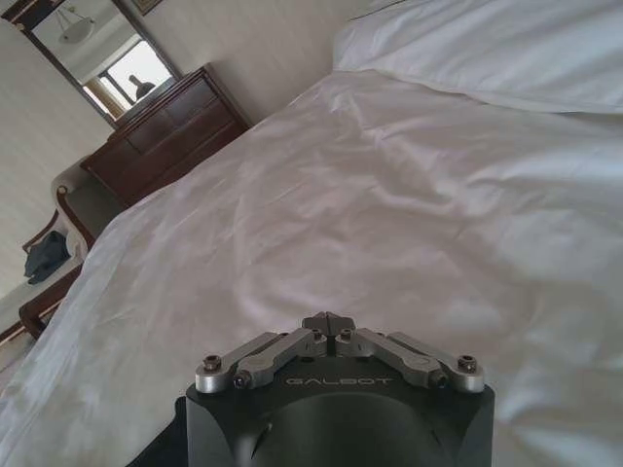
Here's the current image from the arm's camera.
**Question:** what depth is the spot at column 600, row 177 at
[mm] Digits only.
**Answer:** 322

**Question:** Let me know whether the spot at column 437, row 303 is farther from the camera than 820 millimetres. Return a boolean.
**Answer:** false

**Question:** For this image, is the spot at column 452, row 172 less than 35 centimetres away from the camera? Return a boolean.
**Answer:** false

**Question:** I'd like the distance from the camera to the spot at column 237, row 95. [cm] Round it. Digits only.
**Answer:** 311

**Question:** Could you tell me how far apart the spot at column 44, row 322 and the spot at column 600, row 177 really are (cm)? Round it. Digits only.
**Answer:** 190

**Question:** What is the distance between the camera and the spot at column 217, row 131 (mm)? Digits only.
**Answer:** 2766

